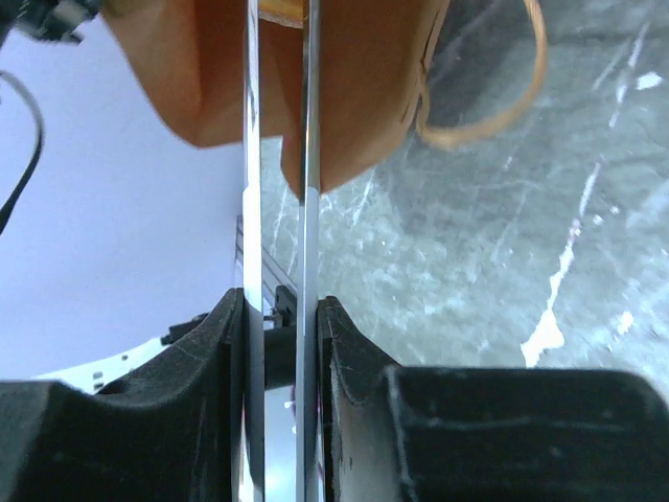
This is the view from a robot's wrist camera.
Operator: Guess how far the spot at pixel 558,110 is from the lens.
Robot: about 22.7cm
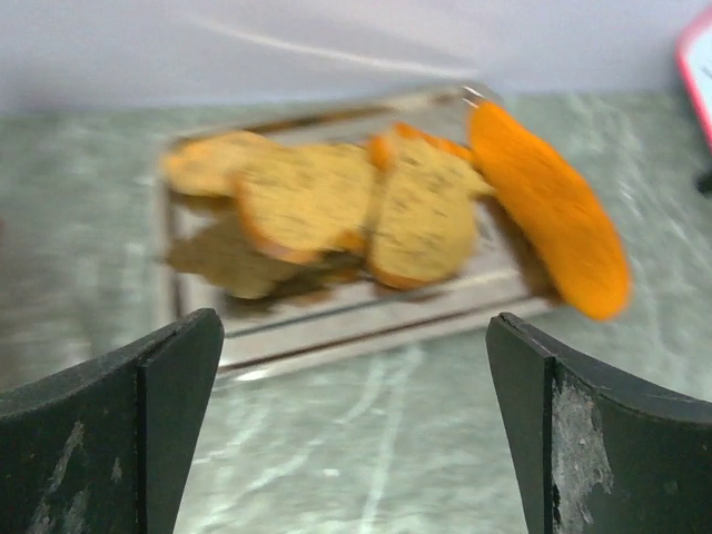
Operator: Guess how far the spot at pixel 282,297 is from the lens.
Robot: about 40.4cm
